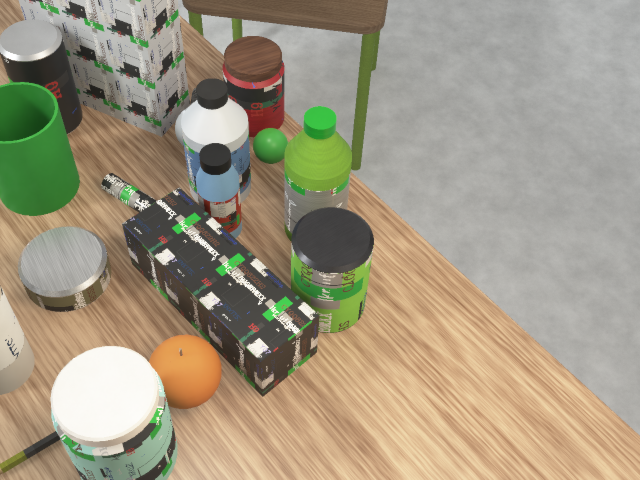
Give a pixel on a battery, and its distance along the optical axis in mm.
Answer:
(126, 192), 876 mm

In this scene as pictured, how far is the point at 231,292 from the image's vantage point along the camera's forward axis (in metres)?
0.747

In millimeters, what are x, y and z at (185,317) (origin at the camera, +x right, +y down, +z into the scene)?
(-131, 75, 805)

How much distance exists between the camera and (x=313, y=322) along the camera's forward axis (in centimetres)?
73.7

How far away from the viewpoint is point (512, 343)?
805mm

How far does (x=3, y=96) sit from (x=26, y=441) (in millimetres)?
350

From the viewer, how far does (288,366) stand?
0.759 meters

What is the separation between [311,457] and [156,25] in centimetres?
45.7

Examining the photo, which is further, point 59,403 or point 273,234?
point 273,234

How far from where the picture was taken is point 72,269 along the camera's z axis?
2.612ft

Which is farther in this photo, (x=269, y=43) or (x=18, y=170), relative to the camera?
(x=269, y=43)

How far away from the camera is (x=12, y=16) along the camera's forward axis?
1.072 m

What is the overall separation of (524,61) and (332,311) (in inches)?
70.80

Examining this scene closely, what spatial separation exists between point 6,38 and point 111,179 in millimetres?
180

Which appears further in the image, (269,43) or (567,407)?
(269,43)

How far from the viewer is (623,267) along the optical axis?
1.943 meters

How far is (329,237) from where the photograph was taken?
2.416ft

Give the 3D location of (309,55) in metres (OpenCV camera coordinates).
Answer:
(-0.030, -0.525, 2.354)

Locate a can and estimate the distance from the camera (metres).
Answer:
(42, 64), 0.858 metres
